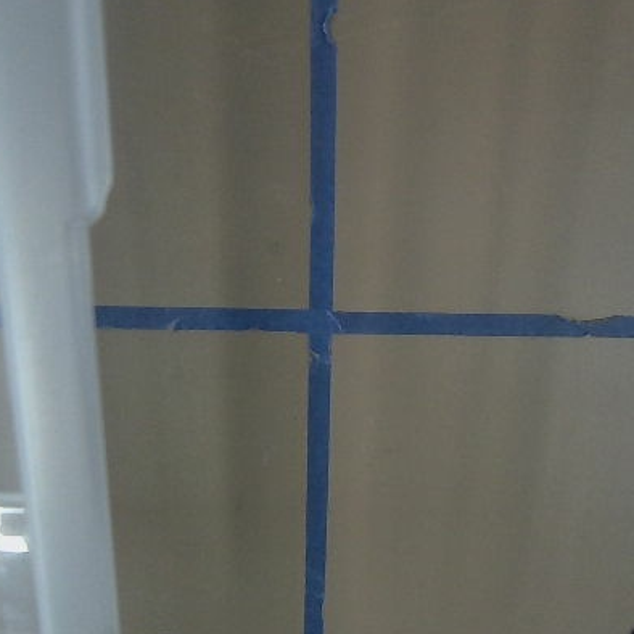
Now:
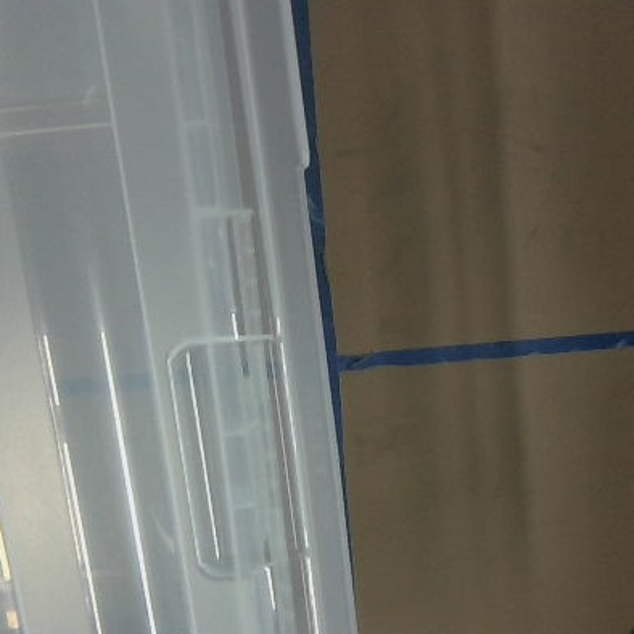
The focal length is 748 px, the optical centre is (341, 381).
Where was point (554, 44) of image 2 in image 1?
out of view
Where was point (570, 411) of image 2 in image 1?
[105, 405]
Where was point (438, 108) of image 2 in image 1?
out of view
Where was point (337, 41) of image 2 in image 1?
out of view
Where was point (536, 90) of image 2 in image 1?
out of view
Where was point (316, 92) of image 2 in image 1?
out of view
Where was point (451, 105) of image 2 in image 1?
out of view
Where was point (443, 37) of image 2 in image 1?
out of view
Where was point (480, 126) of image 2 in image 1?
out of view
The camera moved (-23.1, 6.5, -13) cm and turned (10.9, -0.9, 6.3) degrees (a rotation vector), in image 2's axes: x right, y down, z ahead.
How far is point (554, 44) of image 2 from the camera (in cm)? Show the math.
Same point in image 1: out of view, so can't triangulate
Estimated depth ~ 41.4 cm
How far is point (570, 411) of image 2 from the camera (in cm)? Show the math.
Same point in image 1: (105, 405)
Lens distortion: small
With the camera's turn undone = (105, 405) rotated by (-10.9, 0.9, -6.3) degrees = (124, 575)
Disparity in x = 124 - 570 = -446 px
Pixels from centre = 124 - 341 = -217 px
Depth = (focal length * move right - pixels from centre * move ahead) / disparity = (748 * (-23.1) - (-217) * (-13)) / (-446) = (-17278.8 - 2821) / (-446) = -20099.8 / (-446) = 45.1 cm
